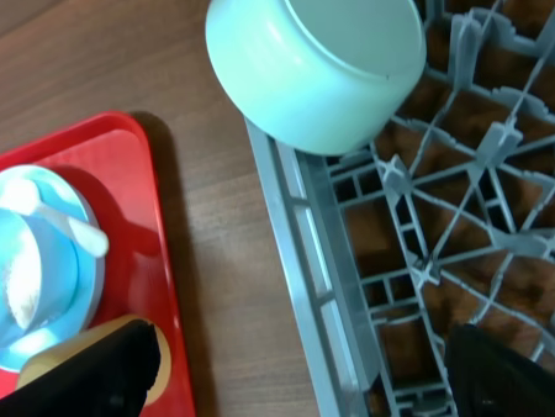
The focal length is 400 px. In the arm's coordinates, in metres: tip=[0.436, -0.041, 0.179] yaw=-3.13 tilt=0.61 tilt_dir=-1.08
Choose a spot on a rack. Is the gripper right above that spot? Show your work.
Rack: pixel (503, 220)
Spot straight below the gripper: (384, 276)
Error right in the picture ≈ 0.071 m
Error up in the picture ≈ 0.036 m
Picture right, in the arm's axes = (cos(yaw), sin(yaw)) = (cos(-3.13), sin(-3.13)) = (-1.000, -0.012)
Picture up, in the arm's axes = (-sin(yaw), cos(yaw)) = (0.012, -1.000)
Move = error right × picture right + error up × picture up = 0.071 × (-1.000, -0.012) + 0.036 × (0.012, -1.000) = (-0.071, -0.037) m
Goal = tip + move = (0.436, -0.041) + (-0.071, -0.037) = (0.365, -0.078) m
Distance to move = √((-0.071)² + (-0.037)²) = 0.080 m
Lined up (within 0.02 m)? 0.080 ≥ 0.02, so no
